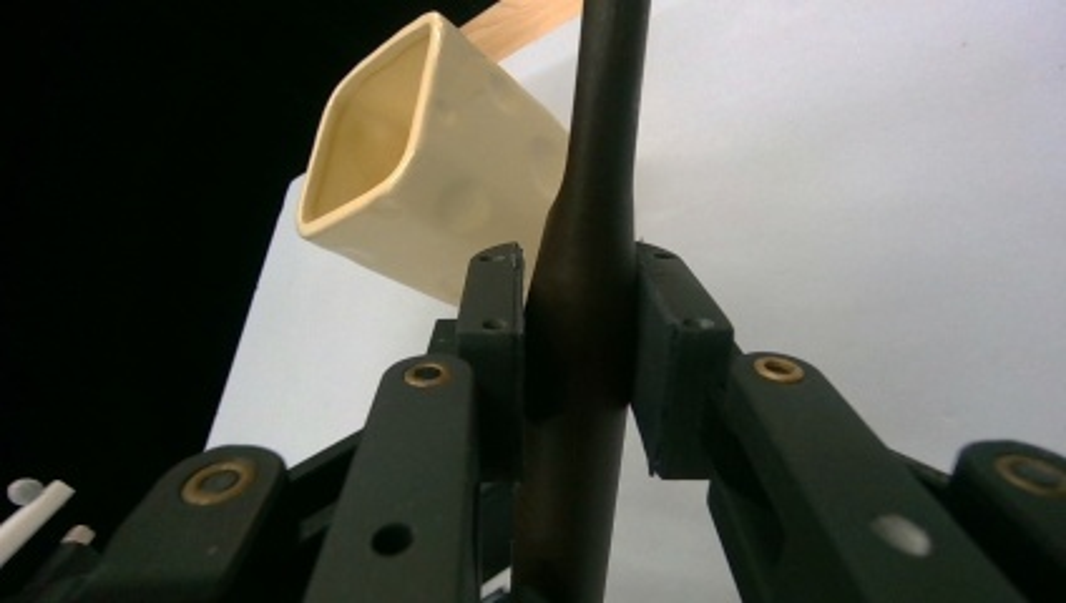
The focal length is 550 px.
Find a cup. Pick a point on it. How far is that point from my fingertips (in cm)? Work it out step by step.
Where the fingertips would meet: at (575, 333), depth ≈ 11.2 cm
Cup: at (438, 157), depth ≈ 18.5 cm
Ahead = object depth − fingertip depth = 18.5 − 11.2 = 7.3 cm
Right of the fingertips ≈ -4.0 cm
Down from the fingertips ≈ -5.5 cm
Distance = √(ahead² + right² + down²) = √(7.3² + (-4.0)² + (-5.5)²) = 10.0 cm
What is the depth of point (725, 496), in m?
0.075
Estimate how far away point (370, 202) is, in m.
0.188
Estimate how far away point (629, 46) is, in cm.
8.3
